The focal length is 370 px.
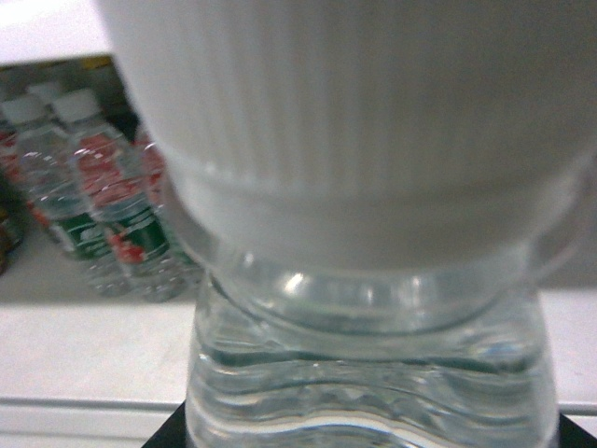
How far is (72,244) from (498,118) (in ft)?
1.30

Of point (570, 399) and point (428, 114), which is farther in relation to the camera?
point (570, 399)

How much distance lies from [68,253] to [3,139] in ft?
0.50

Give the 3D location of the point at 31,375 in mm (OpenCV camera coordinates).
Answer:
(-266, 139, 358)

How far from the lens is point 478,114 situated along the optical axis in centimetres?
20.3

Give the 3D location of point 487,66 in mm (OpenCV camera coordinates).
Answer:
(92, -84, 186)

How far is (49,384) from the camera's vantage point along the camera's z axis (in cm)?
34.7

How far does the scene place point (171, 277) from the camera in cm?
39.8

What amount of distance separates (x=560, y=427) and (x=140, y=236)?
1.162ft

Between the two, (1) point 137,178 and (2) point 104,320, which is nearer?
(1) point 137,178

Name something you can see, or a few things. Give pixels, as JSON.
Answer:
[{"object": "water bottle", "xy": [373, 374]}]

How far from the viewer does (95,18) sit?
0.13 metres

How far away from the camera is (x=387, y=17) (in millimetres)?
187

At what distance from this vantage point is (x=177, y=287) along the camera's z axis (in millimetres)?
410

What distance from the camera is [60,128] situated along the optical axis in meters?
0.34

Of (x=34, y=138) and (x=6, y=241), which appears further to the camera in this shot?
(x=6, y=241)

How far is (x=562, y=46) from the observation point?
7.10 inches

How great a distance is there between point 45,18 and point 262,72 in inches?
4.29
